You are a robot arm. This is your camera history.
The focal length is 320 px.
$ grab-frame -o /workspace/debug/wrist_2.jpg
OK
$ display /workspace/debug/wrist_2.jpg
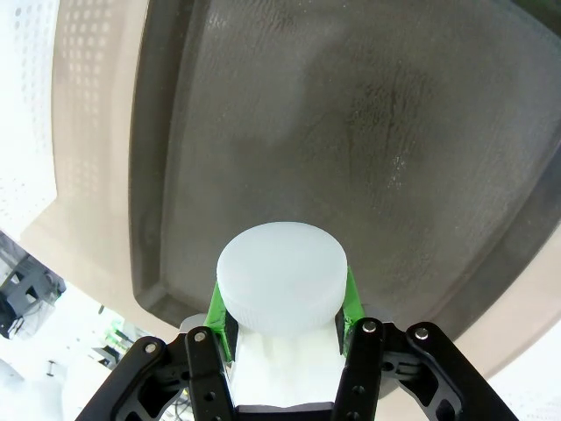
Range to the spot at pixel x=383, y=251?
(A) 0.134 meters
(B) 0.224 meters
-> (B)
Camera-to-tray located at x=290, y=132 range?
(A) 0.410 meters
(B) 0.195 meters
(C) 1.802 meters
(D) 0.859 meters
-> (B)
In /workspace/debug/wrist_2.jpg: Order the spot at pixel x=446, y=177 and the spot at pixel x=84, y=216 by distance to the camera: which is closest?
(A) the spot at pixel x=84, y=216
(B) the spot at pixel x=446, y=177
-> (B)
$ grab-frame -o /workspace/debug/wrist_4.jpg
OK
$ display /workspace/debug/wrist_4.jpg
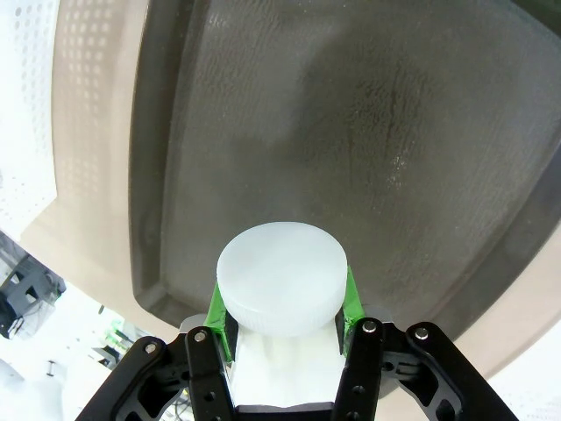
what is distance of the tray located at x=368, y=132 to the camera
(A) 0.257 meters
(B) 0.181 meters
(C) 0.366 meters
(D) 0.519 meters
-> (B)
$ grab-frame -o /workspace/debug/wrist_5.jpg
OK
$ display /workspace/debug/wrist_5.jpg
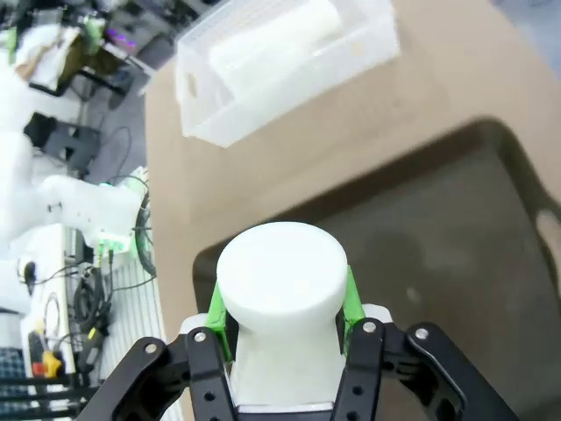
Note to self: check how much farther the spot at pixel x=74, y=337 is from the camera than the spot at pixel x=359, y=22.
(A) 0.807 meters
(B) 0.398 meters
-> (B)
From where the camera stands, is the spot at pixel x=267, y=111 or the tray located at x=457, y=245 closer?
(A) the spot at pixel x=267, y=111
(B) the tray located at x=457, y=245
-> (B)
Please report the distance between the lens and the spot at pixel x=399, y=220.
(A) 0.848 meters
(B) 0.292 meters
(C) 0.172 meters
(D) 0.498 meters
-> (B)
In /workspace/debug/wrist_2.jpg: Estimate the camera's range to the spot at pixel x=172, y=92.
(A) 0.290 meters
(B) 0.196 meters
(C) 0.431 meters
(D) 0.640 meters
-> (B)
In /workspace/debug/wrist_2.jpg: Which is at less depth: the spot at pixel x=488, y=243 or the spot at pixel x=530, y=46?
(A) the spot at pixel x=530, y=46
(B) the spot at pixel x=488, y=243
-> (A)
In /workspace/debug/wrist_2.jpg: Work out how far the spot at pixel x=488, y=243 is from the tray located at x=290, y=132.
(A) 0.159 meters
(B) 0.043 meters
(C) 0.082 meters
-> (A)
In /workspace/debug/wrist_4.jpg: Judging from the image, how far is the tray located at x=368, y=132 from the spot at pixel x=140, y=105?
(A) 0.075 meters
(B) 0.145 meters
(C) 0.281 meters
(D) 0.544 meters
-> (B)
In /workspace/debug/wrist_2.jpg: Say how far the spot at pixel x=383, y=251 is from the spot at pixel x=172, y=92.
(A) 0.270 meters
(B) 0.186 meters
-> (B)
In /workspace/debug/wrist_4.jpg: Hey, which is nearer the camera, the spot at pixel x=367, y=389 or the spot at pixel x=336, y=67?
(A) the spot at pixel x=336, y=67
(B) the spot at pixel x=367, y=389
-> (B)
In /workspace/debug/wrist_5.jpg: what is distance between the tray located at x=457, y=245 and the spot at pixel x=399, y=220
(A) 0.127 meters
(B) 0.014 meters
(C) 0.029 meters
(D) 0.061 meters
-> (D)
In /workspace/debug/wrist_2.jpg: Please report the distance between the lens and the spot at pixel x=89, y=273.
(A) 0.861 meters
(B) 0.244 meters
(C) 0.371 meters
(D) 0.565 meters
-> (C)
